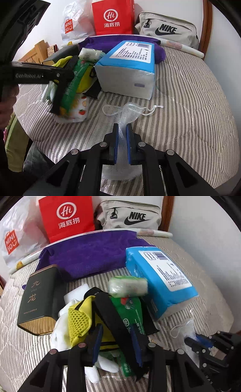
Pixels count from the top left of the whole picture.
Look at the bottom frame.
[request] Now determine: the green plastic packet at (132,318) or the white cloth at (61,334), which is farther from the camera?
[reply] The green plastic packet
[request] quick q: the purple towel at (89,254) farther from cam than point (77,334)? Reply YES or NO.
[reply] YES
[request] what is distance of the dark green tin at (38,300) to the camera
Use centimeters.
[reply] 10.7 centimeters
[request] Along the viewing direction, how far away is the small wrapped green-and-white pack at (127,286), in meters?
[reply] 0.129 meters
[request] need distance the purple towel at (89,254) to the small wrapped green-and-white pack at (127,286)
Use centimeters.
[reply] 21.0 centimeters
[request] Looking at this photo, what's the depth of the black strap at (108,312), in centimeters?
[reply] 11.9 centimeters
